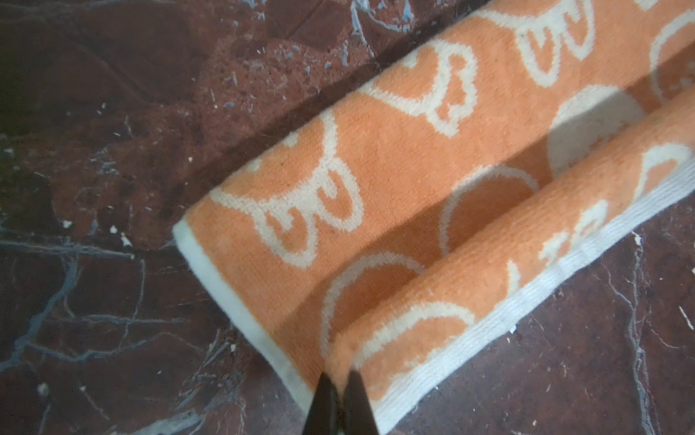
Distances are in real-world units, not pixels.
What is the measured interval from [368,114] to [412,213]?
0.039m

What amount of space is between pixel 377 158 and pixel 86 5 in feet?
0.387

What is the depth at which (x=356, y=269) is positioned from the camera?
115mm

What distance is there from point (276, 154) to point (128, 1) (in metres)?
0.077

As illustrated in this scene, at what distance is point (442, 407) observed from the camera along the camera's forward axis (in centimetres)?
13.8

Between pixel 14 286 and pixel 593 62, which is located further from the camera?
pixel 593 62

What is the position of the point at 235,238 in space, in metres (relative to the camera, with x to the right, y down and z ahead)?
(-0.039, 0.007, 0.104)

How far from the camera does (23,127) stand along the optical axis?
106 mm

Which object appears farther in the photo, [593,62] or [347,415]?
[593,62]

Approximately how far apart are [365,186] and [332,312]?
46 mm

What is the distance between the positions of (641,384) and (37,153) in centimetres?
29.0

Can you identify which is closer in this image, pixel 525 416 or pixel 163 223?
pixel 163 223

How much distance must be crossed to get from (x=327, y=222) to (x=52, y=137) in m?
0.104

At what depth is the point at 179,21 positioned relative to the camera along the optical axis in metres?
0.114

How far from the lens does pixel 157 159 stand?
0.114 meters

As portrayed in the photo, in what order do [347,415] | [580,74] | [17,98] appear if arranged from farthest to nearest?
[580,74] > [17,98] > [347,415]

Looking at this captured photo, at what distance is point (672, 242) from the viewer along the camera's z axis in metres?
0.158

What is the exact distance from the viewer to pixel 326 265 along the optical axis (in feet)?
0.369

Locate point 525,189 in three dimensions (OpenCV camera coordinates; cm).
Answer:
(7.4, -1.1, 12.6)

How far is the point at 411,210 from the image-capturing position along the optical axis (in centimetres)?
11.9

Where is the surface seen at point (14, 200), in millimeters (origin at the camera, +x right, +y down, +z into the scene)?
(-120, -6, 106)

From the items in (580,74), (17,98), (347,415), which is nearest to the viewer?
(347,415)

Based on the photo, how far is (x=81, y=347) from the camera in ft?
0.366
